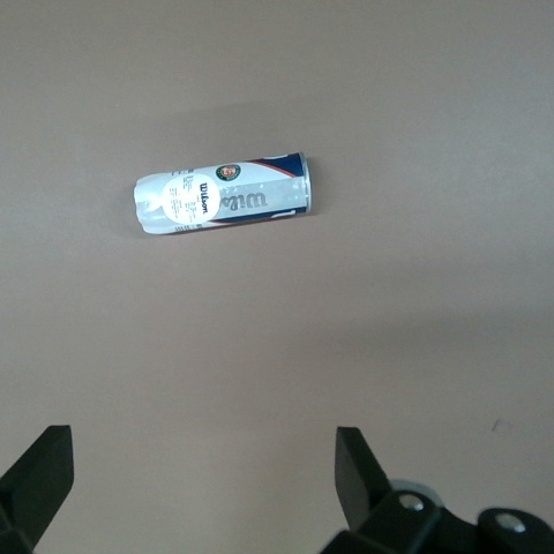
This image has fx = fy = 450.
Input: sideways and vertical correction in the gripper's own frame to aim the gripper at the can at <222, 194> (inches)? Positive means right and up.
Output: -0.1, 5.2
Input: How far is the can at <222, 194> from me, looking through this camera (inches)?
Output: 20.8
